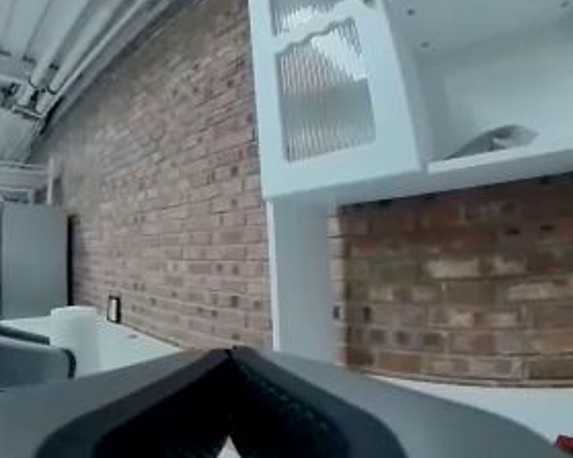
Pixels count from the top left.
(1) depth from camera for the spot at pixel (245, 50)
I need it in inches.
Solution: I'd estimate 40.4 in.
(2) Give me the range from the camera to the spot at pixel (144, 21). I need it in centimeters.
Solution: It's 146.6 cm away.
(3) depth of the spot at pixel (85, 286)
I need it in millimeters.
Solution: 1817 mm, roughly.
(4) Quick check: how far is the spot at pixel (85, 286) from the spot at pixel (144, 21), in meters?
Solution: 1.758 m
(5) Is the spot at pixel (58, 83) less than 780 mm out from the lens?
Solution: No.
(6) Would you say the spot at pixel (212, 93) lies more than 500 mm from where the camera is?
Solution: Yes.
